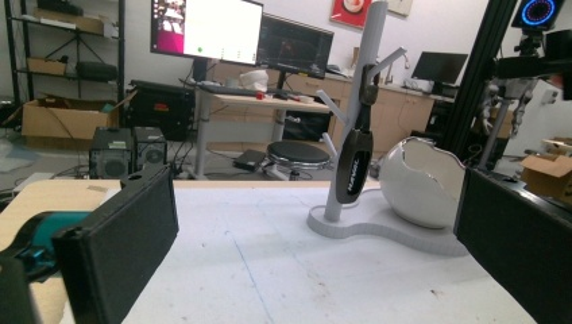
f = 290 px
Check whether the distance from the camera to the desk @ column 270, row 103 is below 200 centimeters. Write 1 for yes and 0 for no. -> 1
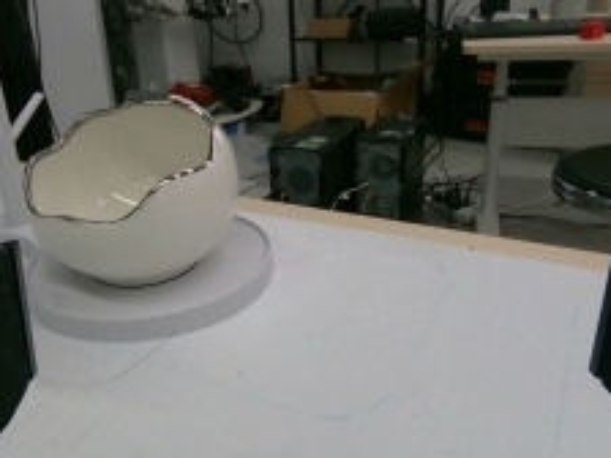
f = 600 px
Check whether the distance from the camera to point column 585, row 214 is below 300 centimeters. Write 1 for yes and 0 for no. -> 1
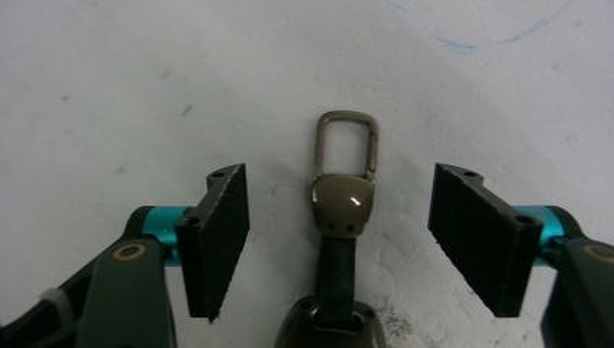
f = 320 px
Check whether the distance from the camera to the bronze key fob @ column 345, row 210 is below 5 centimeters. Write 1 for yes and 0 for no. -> 0
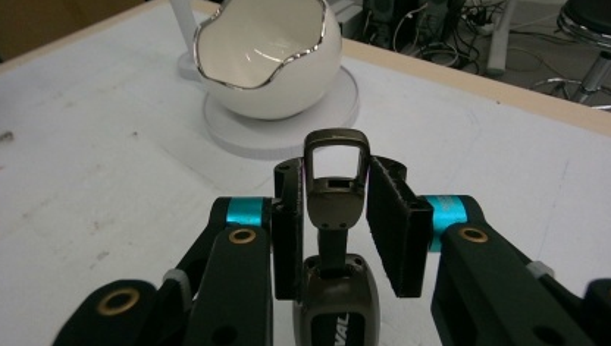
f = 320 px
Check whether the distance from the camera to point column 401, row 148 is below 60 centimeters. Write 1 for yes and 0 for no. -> 1
